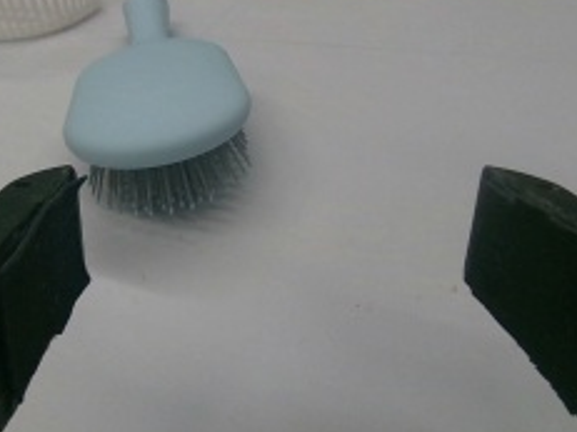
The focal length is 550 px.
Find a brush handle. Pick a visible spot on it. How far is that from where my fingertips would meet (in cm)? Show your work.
Where the fingertips would meet: at (274, 216), depth ≈ 11.2 cm
Brush handle: at (146, 6), depth ≈ 32.8 cm
Ahead = object depth − fingertip depth = 32.8 − 11.2 = 21.6 cm
Right of the fingertips ≈ -6.0 cm
Down from the fingertips ≈ -11.4 cm
Distance = √(ahead² + right² + down²) = √(21.6² + (-6.0)² + (-11.4)²) = 25.1 cm
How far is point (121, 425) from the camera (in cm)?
15.0
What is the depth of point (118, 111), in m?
0.198
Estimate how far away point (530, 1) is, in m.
0.348
